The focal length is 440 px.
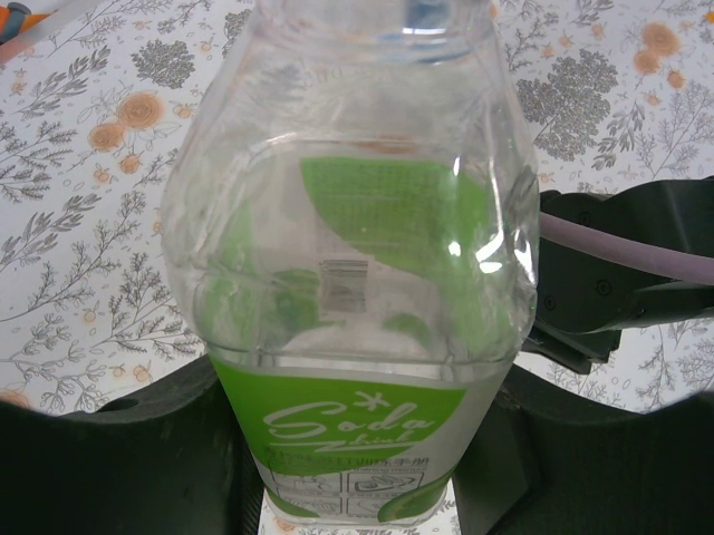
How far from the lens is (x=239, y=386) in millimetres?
78

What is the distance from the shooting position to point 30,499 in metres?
0.043

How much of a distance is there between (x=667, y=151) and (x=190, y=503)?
1.874ft

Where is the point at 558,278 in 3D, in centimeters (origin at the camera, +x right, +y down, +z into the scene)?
(8.5, 0.4, 18.1)

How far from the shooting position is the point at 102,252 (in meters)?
0.387

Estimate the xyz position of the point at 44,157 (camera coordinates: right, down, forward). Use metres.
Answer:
(-0.289, -0.104, 0.404)

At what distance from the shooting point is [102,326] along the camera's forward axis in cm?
37.1

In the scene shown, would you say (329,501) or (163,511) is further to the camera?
(329,501)

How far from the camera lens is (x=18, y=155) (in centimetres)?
40.3

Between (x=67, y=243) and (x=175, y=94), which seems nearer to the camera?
(x=67, y=243)

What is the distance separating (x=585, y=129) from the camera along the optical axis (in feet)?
1.541

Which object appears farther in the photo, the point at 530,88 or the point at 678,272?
the point at 530,88

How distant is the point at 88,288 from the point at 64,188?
99 millimetres

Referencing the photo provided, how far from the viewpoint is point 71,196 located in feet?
1.304

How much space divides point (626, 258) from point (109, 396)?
37.7cm

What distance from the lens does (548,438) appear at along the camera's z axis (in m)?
0.055

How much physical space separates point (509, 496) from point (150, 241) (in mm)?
390
